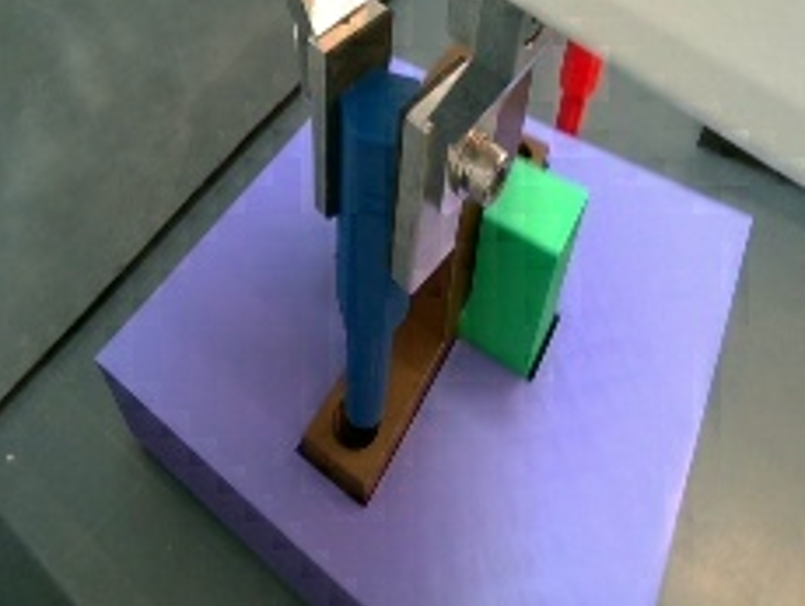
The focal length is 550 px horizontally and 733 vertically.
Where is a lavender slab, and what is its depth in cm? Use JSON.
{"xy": [509, 565], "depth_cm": 19.6}
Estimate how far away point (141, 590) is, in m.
0.252
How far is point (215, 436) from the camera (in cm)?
22.6
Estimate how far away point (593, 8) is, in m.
0.064
